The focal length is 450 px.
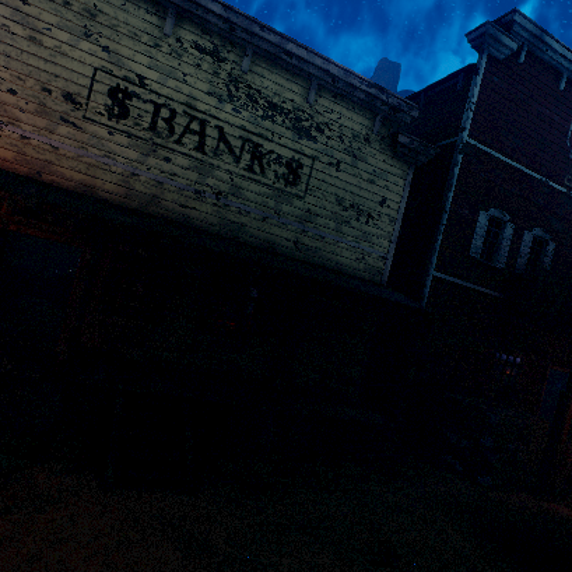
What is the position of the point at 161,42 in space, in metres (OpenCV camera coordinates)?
(-2.56, -5.02, 9.73)

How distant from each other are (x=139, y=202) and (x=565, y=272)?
13.7m

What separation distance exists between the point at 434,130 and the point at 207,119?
25.3 ft

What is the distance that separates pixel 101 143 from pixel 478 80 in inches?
410

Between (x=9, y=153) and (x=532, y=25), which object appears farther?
(x=532, y=25)

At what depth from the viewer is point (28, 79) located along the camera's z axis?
29.2 ft

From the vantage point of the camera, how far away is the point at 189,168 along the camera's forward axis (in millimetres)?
10035

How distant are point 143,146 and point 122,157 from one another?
49cm

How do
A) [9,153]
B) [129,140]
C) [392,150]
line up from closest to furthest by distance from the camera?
[9,153] → [129,140] → [392,150]

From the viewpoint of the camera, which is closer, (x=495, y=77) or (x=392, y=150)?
(x=392, y=150)

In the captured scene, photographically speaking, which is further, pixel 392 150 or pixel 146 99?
pixel 392 150

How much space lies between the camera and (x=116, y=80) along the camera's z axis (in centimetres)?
945

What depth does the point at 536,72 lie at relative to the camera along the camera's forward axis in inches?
543

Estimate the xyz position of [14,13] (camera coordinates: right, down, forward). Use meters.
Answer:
(-4.96, -4.98, 8.78)

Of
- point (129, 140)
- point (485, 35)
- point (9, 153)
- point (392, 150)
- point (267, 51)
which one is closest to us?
point (9, 153)

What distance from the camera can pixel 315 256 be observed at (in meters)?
11.2

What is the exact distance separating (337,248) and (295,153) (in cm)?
254

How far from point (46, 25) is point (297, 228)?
6.29 metres

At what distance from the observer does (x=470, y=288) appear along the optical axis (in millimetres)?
13337

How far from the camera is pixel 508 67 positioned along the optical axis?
13379mm

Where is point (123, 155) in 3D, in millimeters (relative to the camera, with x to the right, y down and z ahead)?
(-3309, -2640, 9551)

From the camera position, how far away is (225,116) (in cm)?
1028

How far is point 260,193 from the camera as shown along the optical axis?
1065 centimetres
